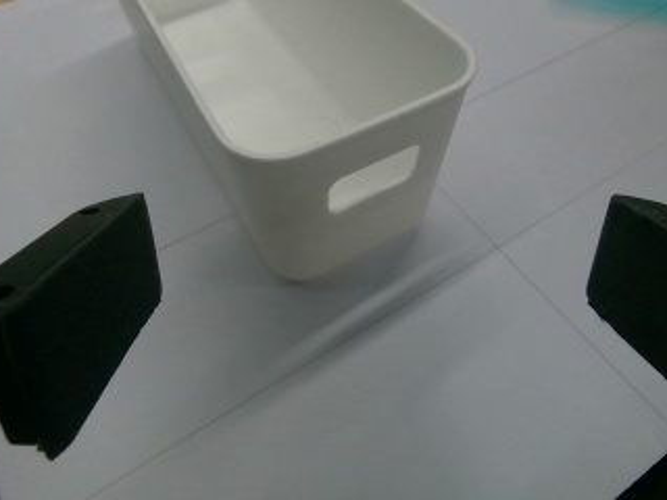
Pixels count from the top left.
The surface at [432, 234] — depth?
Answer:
About 23.5 cm.
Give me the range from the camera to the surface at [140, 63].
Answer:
About 32.3 cm.
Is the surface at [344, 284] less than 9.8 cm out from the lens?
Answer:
No.
